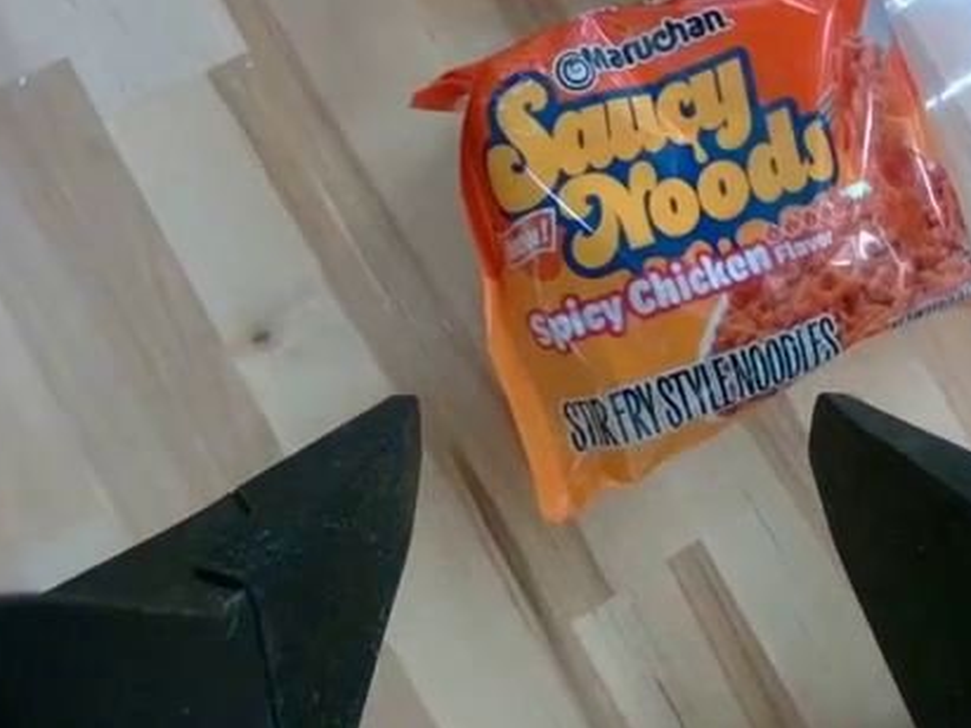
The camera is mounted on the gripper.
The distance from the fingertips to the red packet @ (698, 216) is 9.5 cm.
